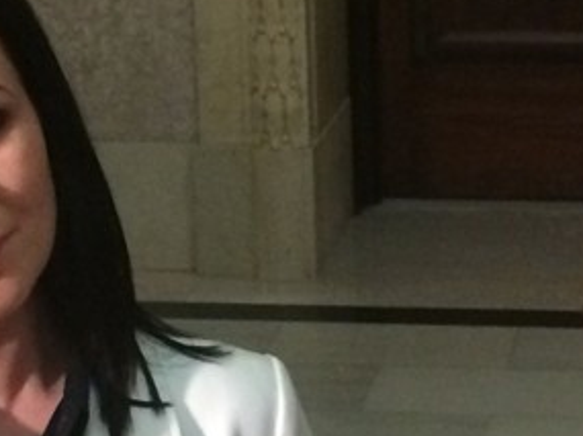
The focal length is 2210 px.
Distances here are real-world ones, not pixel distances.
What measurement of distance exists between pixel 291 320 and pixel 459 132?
1247 millimetres

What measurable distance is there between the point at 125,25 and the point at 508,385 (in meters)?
1.53

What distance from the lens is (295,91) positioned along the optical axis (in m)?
5.81

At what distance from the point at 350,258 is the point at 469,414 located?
4.15ft

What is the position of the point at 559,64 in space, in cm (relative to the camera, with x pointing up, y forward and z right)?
(45, 647, 78)

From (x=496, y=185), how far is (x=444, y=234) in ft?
1.34

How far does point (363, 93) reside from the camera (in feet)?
21.4

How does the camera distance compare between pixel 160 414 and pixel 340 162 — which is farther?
pixel 340 162

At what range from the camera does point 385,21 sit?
6.49 meters

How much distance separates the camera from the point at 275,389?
1.87m

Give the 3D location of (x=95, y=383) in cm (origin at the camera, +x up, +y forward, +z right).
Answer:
(-14, 183, -16)

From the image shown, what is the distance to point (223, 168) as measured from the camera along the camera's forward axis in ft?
19.3

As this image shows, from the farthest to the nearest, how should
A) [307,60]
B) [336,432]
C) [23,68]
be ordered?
1. [307,60]
2. [336,432]
3. [23,68]

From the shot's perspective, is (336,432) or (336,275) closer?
(336,432)

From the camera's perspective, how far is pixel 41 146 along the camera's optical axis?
176 centimetres

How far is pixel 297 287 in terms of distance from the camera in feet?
19.1

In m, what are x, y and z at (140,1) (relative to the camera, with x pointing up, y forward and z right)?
(0.57, 5.83, -0.40)

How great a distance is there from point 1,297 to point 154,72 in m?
4.18

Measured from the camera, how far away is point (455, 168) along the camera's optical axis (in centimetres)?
660

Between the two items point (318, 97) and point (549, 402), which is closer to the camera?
point (549, 402)

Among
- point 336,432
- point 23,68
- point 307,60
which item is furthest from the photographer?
point 307,60

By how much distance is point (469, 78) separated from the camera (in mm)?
6525

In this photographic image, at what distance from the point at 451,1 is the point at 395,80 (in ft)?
0.95
